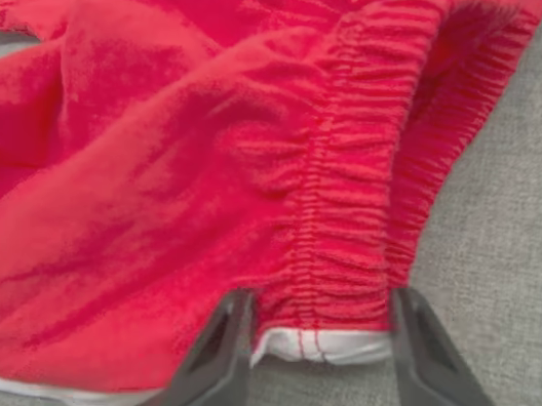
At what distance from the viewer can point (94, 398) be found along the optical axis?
0.411 feet

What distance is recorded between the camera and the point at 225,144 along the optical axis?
0.115 meters

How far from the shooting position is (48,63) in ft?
0.570

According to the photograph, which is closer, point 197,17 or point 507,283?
point 507,283

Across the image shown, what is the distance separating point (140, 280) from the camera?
0.403 ft

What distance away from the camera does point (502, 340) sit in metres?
0.100

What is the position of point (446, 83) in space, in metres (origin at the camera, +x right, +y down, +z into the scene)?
(0.046, -0.031, 0.135)

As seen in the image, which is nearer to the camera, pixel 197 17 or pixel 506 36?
pixel 506 36

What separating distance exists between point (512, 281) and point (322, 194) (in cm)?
4.6

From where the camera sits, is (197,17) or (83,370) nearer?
(83,370)

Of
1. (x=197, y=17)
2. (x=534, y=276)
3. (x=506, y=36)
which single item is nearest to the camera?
(x=534, y=276)

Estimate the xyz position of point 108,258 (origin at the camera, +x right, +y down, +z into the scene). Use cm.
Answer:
(-3.9, 1.4, 12.4)

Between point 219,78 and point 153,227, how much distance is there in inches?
1.45

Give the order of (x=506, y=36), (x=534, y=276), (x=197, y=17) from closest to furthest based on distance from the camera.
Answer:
(x=534, y=276), (x=506, y=36), (x=197, y=17)

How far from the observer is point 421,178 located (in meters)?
0.126

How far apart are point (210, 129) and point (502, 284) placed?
7.2cm

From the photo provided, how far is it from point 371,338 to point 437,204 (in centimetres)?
4.2

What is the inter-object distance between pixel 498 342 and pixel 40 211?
0.359 feet

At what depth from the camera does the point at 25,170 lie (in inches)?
7.07

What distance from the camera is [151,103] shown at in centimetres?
11.8

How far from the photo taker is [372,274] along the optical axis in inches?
3.96

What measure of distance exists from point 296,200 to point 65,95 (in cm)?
9.6

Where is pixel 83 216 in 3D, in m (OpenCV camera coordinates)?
(-0.043, 0.004, 0.121)
